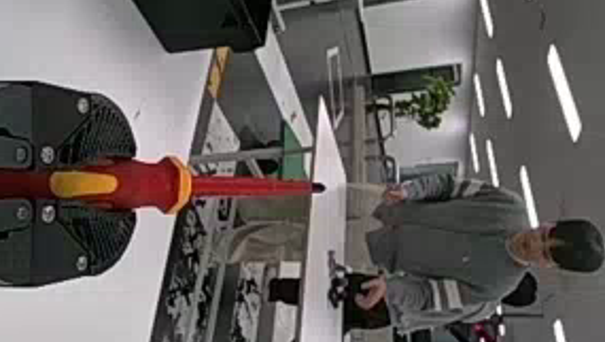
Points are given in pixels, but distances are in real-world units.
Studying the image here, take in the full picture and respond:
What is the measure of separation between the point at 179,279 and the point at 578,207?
466.8 centimetres

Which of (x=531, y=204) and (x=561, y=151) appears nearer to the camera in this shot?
(x=561, y=151)

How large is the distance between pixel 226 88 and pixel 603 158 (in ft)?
11.79

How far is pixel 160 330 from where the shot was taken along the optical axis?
188.3cm

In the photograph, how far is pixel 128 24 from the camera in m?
0.58

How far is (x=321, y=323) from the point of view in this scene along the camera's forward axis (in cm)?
151.0

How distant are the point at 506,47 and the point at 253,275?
21.950ft

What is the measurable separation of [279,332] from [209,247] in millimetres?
1338

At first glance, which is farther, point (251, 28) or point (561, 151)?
point (561, 151)

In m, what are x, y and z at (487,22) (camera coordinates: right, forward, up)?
(3.420, 8.749, 2.765)

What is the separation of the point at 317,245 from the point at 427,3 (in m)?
8.51

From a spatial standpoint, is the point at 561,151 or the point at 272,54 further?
the point at 561,151

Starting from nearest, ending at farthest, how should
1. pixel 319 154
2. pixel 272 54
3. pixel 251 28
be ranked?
1. pixel 251 28
2. pixel 319 154
3. pixel 272 54

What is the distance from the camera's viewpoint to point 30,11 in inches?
16.95

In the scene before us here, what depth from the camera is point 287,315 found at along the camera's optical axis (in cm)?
360.9

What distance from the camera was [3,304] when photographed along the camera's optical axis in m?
0.37

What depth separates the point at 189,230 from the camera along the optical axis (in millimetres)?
2210

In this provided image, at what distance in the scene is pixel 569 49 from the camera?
5067 mm

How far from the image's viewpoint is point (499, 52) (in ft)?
27.30

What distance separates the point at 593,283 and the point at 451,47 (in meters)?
5.84

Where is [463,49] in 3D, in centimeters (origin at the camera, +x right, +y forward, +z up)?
(320.8, 938.3, 241.8)

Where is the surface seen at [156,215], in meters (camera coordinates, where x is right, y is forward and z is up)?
(-0.195, 0.601, -0.059)

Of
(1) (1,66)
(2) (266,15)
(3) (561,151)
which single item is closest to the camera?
(1) (1,66)
